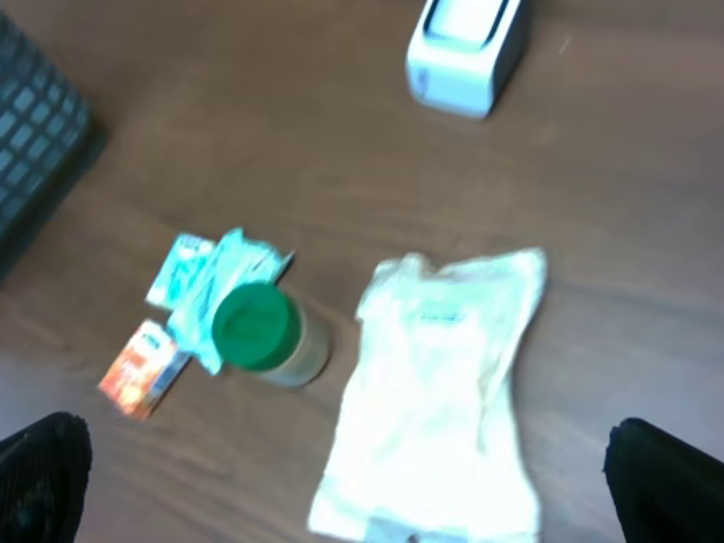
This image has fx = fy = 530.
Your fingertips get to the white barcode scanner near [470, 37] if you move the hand 0.10 meters to the right, 0.05 meters up and 0.43 meters forward.
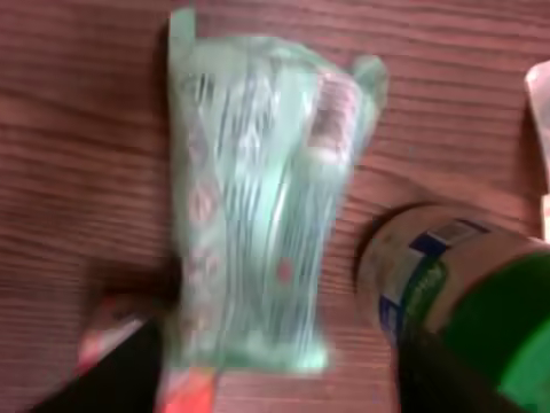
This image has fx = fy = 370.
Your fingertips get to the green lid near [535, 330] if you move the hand 0.07 meters to the right, 0.00 meters up and 0.00 meters forward.
